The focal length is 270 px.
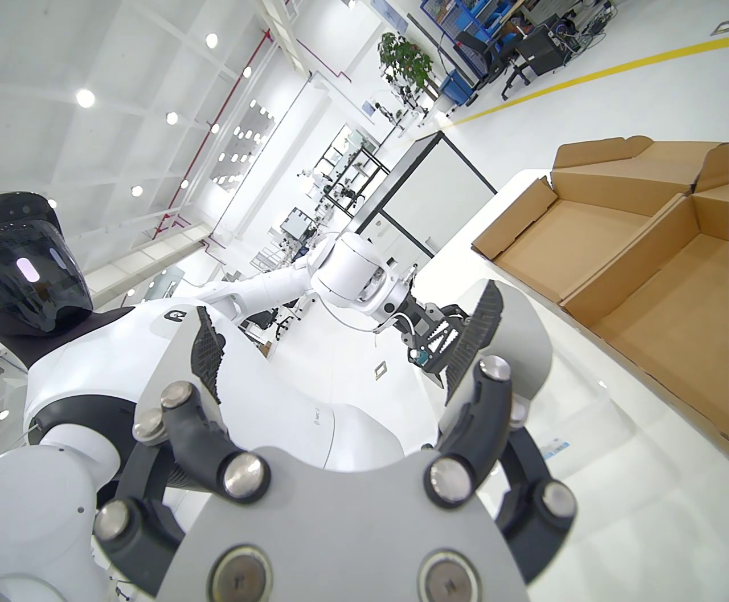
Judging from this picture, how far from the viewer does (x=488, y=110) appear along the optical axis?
3493mm

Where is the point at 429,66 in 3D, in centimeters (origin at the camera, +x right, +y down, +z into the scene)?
(114.6, -332.9, 387.3)

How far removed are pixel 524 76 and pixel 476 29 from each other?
0.922 m

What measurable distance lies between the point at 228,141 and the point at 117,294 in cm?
373.0

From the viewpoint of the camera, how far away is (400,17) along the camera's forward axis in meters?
3.593

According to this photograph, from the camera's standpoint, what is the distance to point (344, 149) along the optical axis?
5671 mm

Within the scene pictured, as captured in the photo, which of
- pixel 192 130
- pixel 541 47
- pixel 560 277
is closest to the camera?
pixel 560 277

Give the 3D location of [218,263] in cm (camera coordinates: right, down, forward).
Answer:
(-294.2, -63.0, 605.1)

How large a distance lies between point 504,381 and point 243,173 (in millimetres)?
6778

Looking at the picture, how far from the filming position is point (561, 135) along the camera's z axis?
1.945 metres

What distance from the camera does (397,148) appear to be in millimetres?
5257

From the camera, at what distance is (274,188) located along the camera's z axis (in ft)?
19.353

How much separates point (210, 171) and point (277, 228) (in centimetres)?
186.3

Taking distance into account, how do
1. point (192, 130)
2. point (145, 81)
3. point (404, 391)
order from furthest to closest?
point (192, 130), point (145, 81), point (404, 391)

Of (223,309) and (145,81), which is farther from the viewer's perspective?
(145,81)

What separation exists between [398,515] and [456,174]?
3.898 ft

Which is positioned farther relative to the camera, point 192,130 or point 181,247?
point 181,247

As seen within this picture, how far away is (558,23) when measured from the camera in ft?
8.111

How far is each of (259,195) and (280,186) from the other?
1.618ft

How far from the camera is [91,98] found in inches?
122.70

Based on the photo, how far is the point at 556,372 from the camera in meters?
0.389

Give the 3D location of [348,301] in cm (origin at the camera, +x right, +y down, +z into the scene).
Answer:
(-0.7, 1.4, 41.6)

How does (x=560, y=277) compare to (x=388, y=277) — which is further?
(x=560, y=277)
